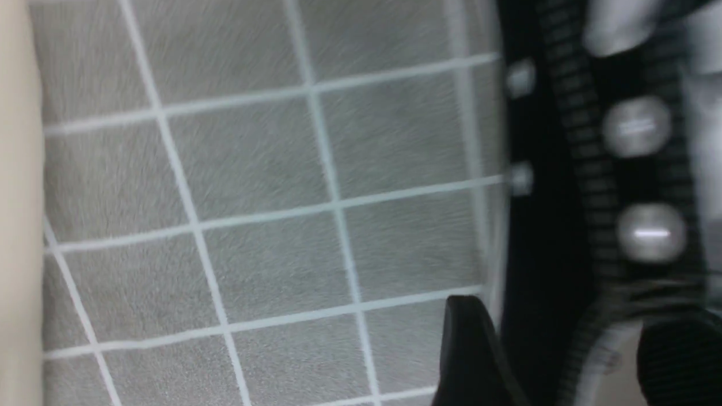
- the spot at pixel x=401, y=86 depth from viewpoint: 6.2 in
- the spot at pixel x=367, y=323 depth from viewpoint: 7.1 in
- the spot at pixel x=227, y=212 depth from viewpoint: 6.6 in
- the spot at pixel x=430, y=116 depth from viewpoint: 6.3 in
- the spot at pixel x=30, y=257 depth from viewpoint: 6.3 in
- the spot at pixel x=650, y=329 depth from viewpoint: 4.4 in
